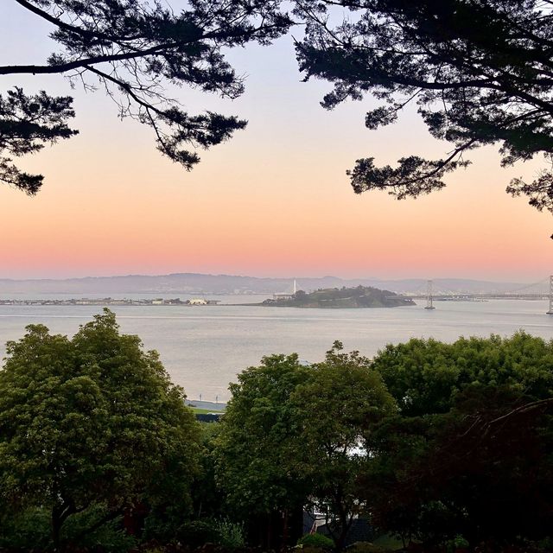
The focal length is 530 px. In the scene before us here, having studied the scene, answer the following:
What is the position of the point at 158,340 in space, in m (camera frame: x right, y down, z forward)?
(-14.60, 7.86, 66.19)

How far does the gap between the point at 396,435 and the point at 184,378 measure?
35.0m

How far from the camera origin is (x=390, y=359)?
14.9 metres

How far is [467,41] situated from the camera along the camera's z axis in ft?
17.2

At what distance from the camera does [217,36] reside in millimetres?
5461

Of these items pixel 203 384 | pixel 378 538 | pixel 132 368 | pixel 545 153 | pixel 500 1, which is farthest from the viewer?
pixel 203 384

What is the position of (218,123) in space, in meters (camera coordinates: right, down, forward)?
(-0.69, -1.81, 6.30)

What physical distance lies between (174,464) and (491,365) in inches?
335

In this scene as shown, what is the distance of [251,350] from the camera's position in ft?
181

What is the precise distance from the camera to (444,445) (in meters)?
5.41

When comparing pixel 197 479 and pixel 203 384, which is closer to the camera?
pixel 197 479

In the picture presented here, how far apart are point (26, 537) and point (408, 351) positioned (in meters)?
10.2

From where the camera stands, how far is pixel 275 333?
73688mm

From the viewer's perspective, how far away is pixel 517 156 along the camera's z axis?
6832 millimetres

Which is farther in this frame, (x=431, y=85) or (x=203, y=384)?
(x=203, y=384)

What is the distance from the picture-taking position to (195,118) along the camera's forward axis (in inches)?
249

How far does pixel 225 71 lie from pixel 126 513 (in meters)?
8.96

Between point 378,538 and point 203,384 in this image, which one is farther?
point 203,384

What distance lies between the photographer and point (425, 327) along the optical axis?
257 ft

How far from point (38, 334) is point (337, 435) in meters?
5.82

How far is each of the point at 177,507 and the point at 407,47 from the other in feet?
29.8

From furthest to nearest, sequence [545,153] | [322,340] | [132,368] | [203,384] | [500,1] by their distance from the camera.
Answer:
[322,340]
[203,384]
[132,368]
[545,153]
[500,1]

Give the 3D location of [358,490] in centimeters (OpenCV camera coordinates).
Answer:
(108, 284, 709)
